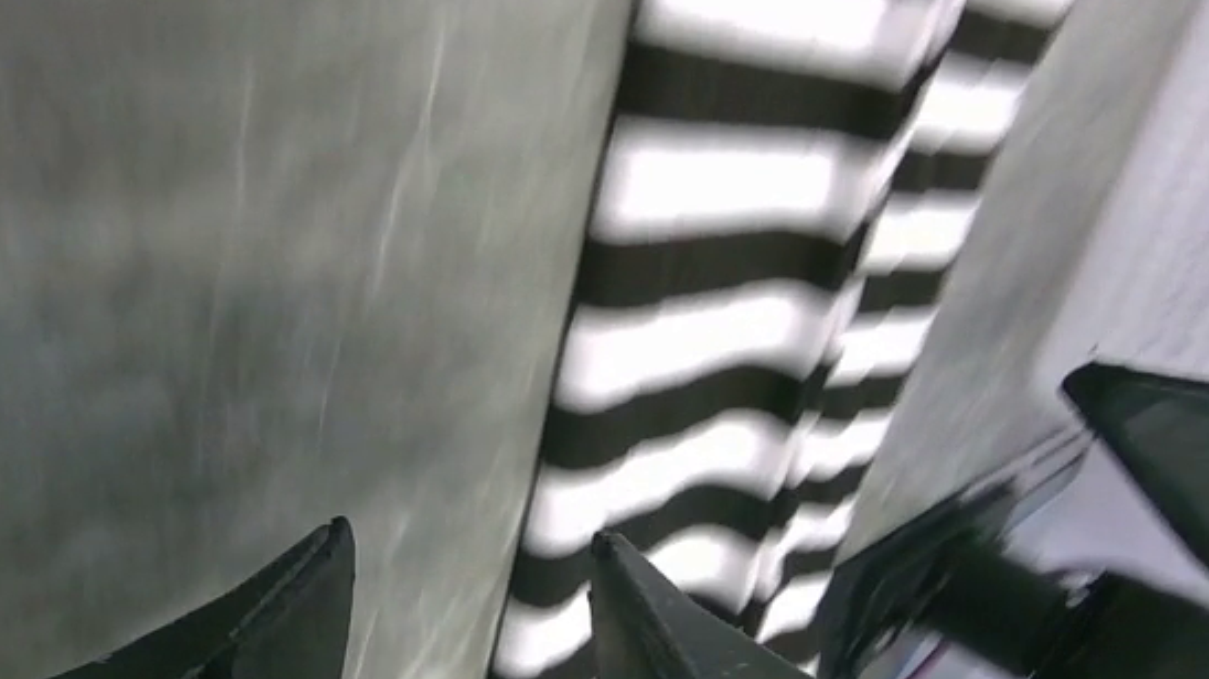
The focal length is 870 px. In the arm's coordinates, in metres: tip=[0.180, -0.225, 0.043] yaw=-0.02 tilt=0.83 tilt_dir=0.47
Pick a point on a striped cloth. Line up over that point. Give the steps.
Striped cloth: pixel (828, 62)
Spot straight below the gripper: (360, 474)
Gap right in the image ≈ 0.126 m
Gap up in the image ≈ 0.068 m
Image right, in the arm's axes = (cos(yaw), sin(yaw)) = (cos(-0.02), sin(-0.02)) = (1.000, -0.020)
Image up, in the arm's axes = (-sin(yaw), cos(yaw)) = (0.020, 1.000)
Move = gap right * image right + gap up * image up = 0.126 * (1.000, -0.020) + 0.068 * (0.020, 1.000) = (0.127, 0.065) m
New position = tip + move = (0.180, -0.225) + (0.127, 0.065) = (0.307, -0.160) m
Length of the move = sqrt(0.127^2 + 0.065^2) = 0.143 m
Lined up to begin with (within 0.02 m)? 0.143 >= 0.02, so no
